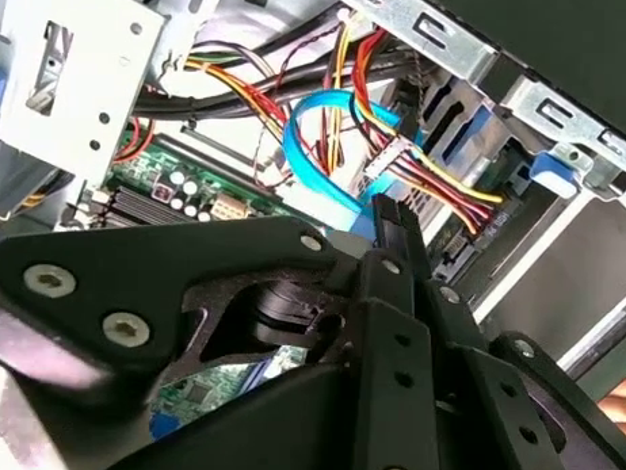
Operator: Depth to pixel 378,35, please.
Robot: ~19.9 cm
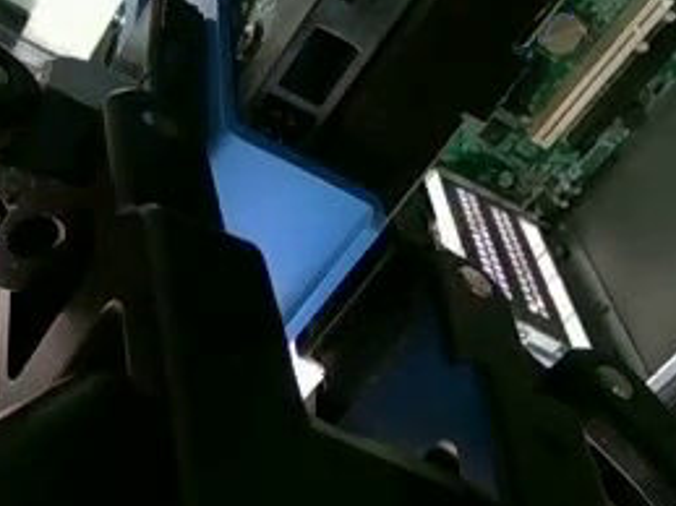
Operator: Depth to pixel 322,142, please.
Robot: ~13.5 cm
